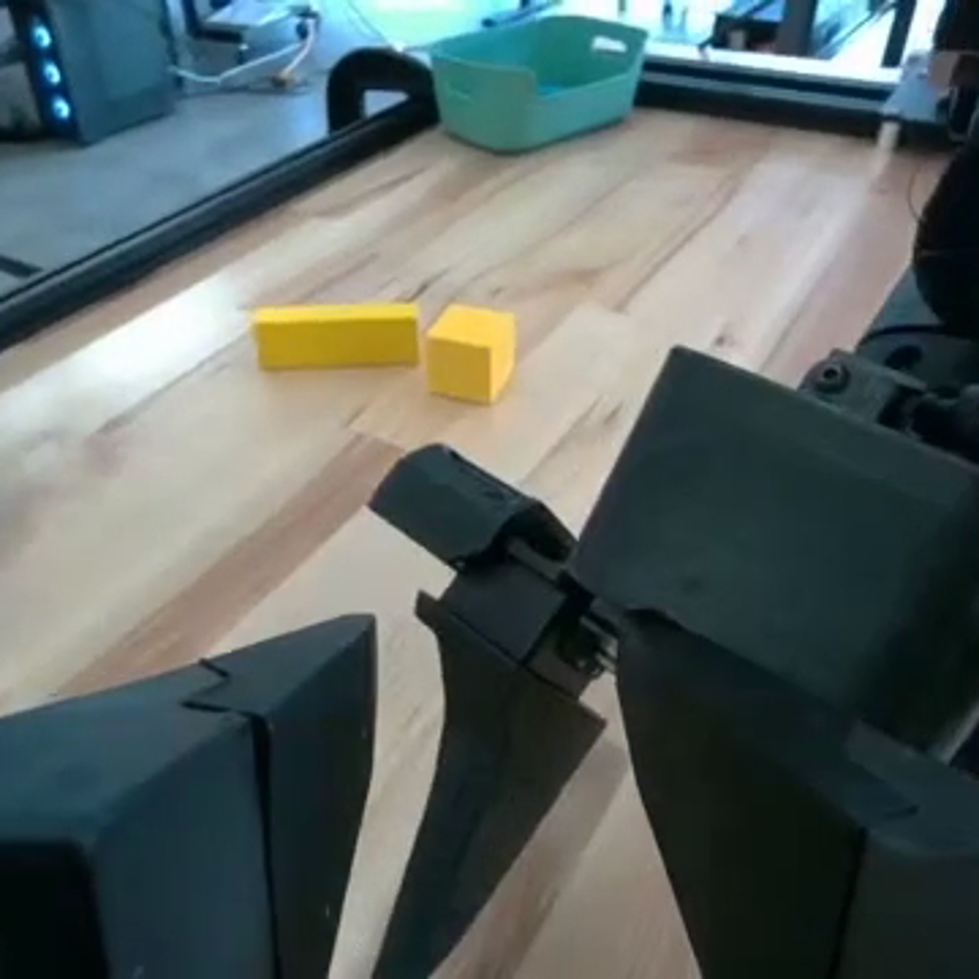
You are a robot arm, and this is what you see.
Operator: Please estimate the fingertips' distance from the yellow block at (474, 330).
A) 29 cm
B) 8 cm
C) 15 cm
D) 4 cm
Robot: A)
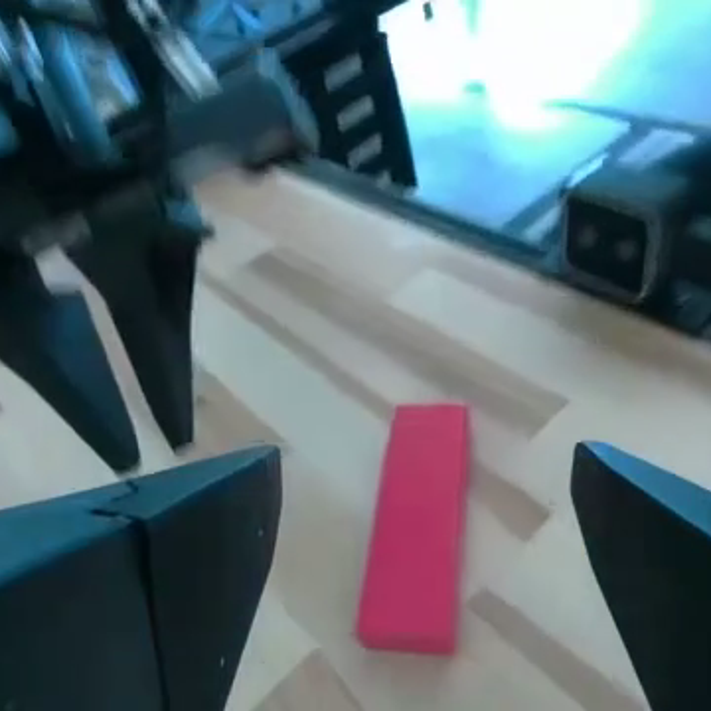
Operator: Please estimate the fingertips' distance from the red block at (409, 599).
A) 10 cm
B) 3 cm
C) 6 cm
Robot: A)
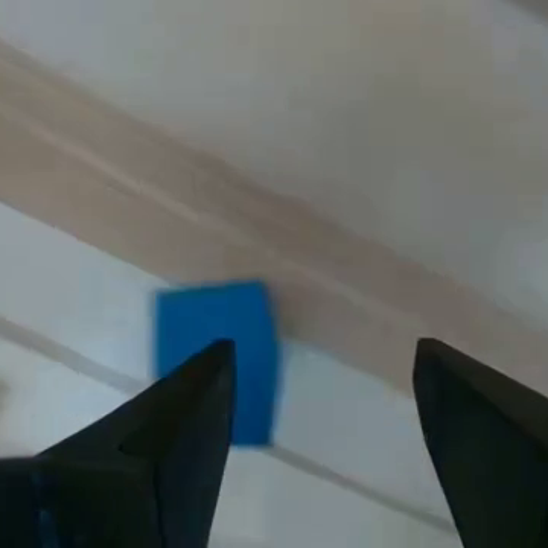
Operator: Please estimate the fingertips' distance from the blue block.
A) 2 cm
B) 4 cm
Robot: B)
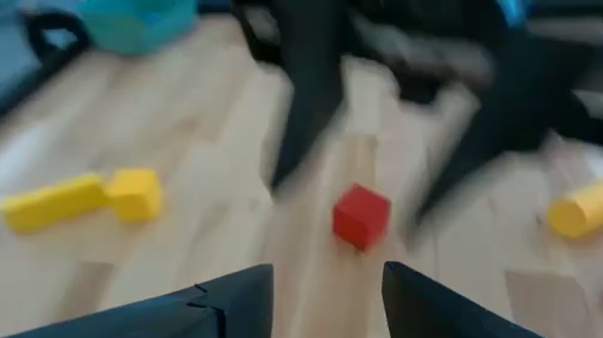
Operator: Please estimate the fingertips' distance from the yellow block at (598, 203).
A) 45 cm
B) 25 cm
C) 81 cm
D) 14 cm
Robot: B)
